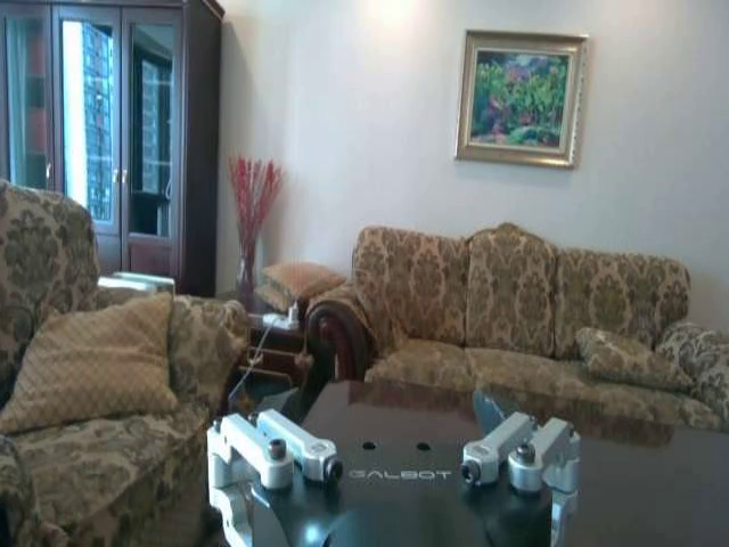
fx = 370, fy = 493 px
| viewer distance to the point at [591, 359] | 188.6 centimetres. |
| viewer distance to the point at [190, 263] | 261.7 centimetres. |
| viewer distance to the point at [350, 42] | 268.7 centimetres. |
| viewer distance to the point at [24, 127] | 272.0 centimetres. |
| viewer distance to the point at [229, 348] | 138.3 centimetres. |
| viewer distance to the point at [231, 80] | 284.5 centimetres. |
